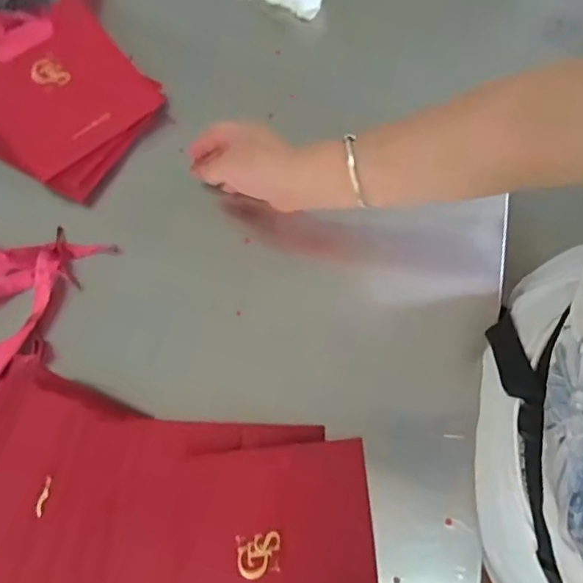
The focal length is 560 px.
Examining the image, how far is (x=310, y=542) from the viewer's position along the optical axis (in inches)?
16.77

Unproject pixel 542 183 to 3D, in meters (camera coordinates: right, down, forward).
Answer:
(0.176, -0.075, 0.372)

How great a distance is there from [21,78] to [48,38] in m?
0.05

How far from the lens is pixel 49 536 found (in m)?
0.43

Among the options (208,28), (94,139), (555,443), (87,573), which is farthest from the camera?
(208,28)

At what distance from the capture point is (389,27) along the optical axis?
0.69 m

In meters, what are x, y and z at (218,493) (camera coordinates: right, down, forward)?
(-0.052, 0.145, 0.428)

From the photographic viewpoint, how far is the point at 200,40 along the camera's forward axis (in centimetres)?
81.0

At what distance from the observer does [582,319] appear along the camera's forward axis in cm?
33.5

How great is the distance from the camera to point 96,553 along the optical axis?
1.386 ft

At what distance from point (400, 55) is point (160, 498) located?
592 millimetres

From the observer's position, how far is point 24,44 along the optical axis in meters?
0.56

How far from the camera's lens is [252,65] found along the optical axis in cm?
76.9

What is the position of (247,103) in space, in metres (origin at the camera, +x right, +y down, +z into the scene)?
(-0.064, -0.283, 0.822)

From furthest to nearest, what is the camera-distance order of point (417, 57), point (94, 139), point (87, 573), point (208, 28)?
point (208, 28), point (417, 57), point (94, 139), point (87, 573)

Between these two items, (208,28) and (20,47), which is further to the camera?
(208,28)

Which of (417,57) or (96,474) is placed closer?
(96,474)

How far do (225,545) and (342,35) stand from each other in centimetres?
59.8

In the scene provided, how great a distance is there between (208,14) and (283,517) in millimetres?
682

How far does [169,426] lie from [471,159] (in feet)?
0.97

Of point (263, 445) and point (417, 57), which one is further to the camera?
point (417, 57)

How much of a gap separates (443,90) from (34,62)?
0.51 m

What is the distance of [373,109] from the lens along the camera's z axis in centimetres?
78.4
